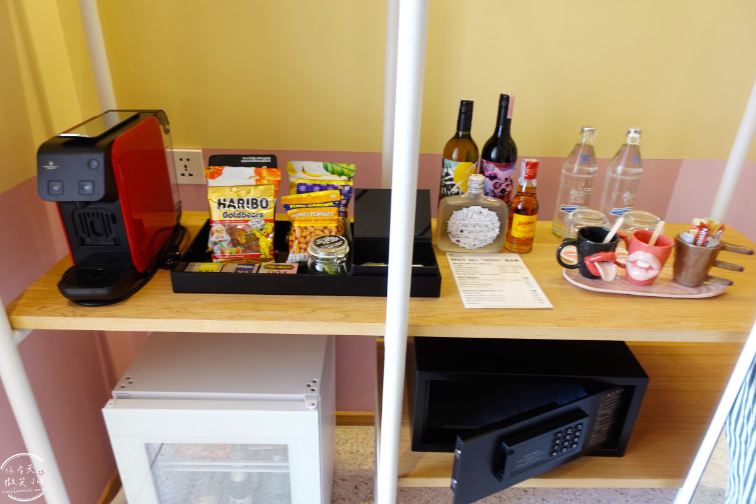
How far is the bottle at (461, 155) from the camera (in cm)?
106.6
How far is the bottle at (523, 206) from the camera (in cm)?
103.0
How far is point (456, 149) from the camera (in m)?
1.029
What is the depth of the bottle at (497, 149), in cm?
106.5
